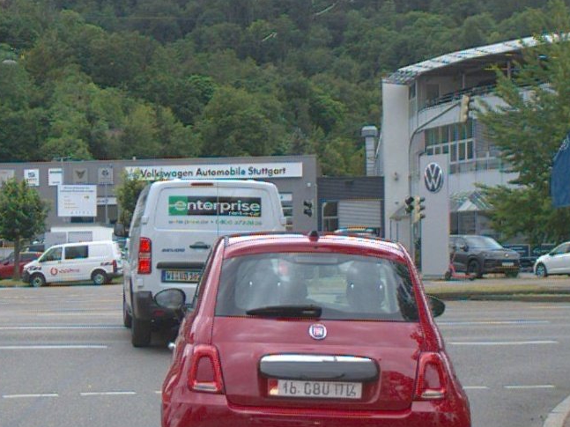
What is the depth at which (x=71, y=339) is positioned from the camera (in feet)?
60.7

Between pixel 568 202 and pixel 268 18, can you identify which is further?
pixel 568 202

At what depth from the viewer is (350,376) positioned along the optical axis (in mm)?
6984

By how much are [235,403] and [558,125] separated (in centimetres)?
7022

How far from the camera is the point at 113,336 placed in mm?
19006

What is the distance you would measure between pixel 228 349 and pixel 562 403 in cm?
673

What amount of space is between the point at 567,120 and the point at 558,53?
3.64 meters

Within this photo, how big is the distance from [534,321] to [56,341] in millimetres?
7997

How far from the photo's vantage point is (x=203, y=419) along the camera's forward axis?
692cm

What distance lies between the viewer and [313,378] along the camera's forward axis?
23.0 ft

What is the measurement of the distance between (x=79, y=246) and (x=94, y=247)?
733 mm

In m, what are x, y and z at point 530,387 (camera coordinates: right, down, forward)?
(2.36, 1.61, 14.12)

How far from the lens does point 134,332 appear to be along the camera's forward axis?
770 inches

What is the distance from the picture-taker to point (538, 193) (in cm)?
7689

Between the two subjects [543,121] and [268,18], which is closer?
[268,18]

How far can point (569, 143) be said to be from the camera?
74201mm

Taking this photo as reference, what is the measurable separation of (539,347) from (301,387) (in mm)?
11627

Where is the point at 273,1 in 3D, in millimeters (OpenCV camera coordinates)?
(-284, -4556, 32227)

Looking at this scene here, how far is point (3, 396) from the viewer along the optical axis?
41.3ft

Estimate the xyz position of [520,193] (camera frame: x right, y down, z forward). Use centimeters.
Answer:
(1229, -100, 7695)
